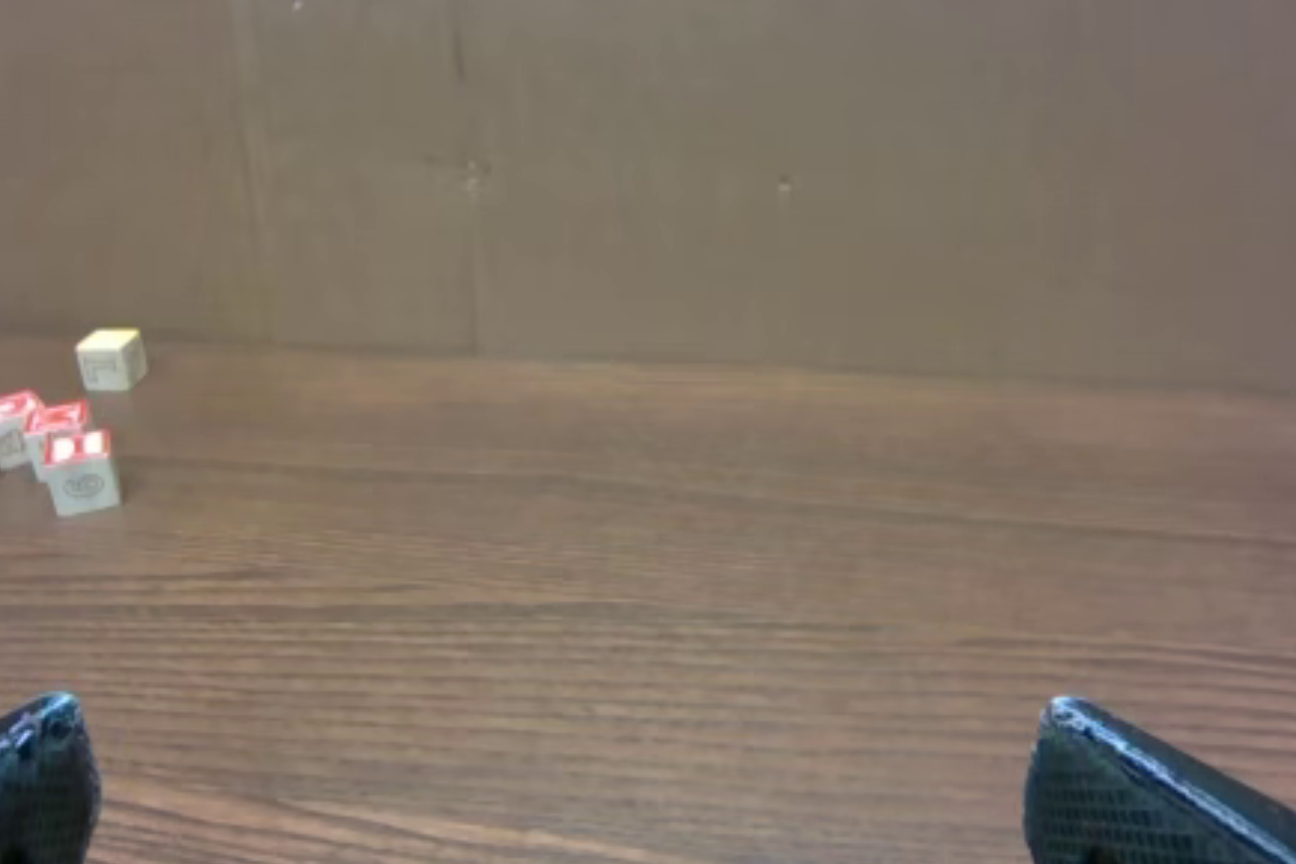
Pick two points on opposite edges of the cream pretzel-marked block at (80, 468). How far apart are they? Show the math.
True size ~ 3.9 cm
Edges: (76, 435), (87, 512)
Size in pixels = sqrt((87 - 76)**2 + (512 - 435)**2) = 78 px
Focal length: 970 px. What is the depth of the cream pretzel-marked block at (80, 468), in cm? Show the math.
Distance = focal length * true size / size in pixels = 970 * 3.9 / 78 = 48.5 cm
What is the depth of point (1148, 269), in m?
0.555
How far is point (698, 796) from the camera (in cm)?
31.8
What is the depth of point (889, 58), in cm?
53.2
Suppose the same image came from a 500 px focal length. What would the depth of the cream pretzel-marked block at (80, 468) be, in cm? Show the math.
Distance = focal length * true size / size in pixels = 500 * 3.9 / 78 = 25.0 cm
